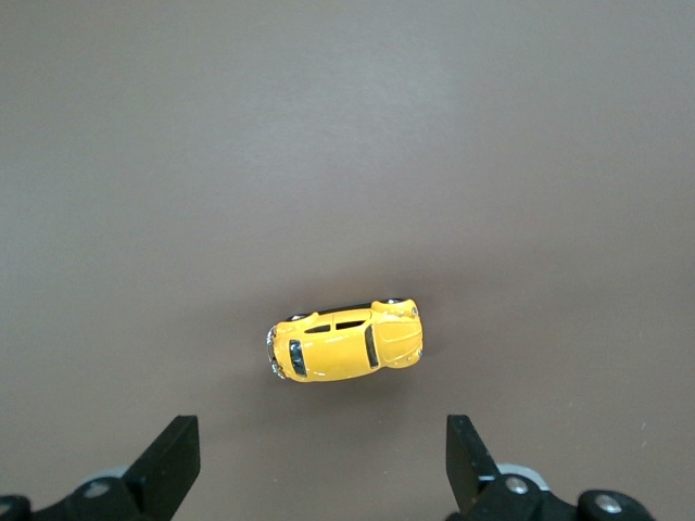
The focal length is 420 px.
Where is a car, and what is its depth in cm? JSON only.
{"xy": [353, 341], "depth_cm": 27.5}
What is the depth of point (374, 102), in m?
0.285
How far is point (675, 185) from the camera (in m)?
0.295
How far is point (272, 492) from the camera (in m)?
0.330
